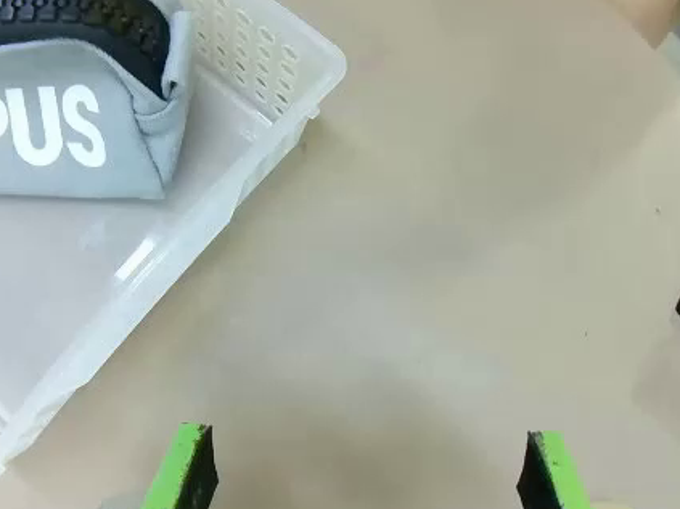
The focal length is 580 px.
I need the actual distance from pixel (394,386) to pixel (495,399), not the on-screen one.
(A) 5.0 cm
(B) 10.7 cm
A
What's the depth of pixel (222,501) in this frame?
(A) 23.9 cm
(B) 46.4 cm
A
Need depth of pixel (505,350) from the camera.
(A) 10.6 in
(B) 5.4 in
A
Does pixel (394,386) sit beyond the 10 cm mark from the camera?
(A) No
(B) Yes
B
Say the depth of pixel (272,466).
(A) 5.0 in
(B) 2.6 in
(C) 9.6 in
C
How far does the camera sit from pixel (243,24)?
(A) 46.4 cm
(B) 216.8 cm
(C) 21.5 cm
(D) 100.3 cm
C
